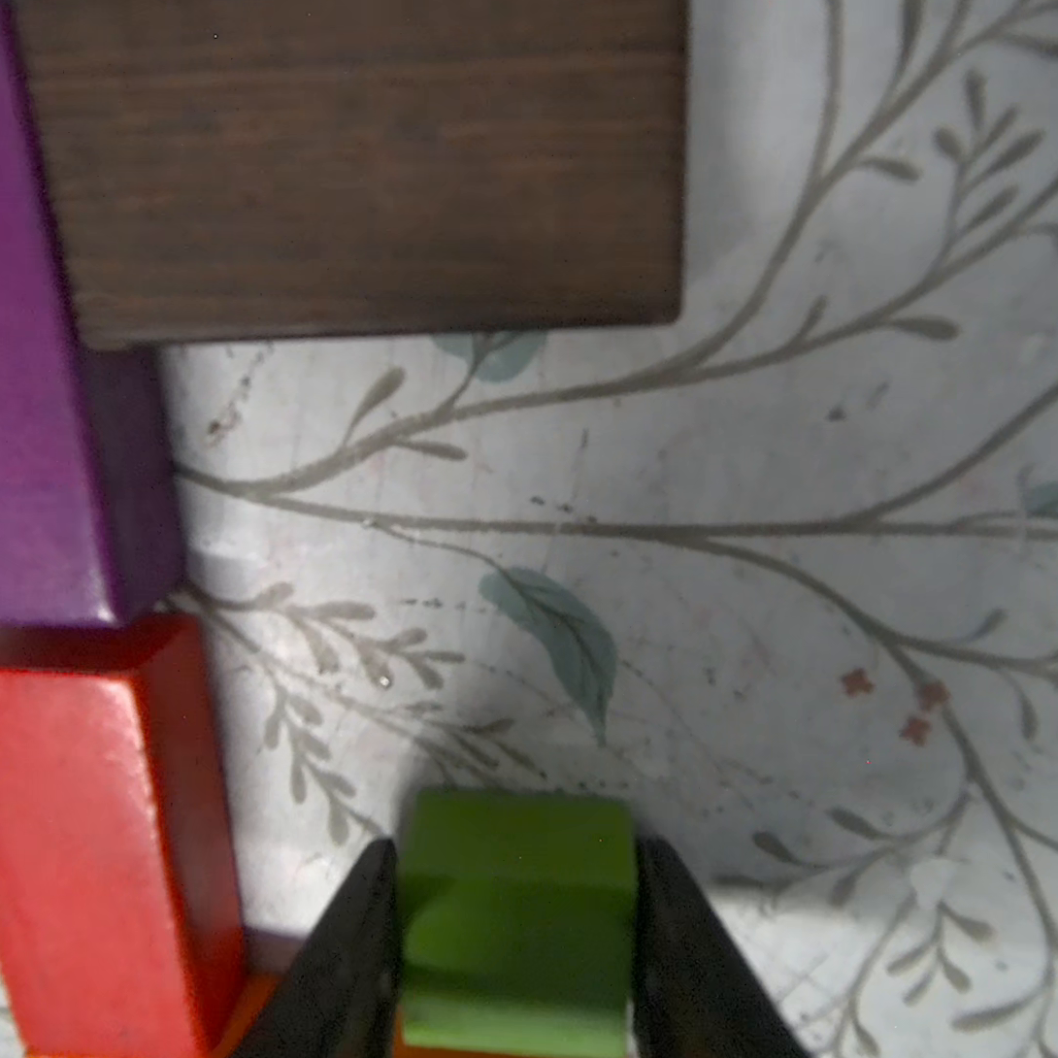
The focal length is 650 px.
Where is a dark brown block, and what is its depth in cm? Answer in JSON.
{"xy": [369, 145], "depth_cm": 5.8}
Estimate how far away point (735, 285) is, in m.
0.074
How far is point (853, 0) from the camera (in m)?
0.065
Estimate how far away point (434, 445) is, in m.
0.081
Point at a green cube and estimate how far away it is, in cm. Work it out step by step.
Position in the image: (517, 869)
Edge pixels: (401, 918), (633, 932)
Size in pixels = sqrt((633 - 401)^2 + (932 - 918)^2) = 232 px
True size: about 3.0 cm
Distance from the camera = focal length * true size / size in pixels = 650 * 3.0 / 232 = 8.4 cm
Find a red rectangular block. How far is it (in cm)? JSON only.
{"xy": [71, 715], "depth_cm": 7.9}
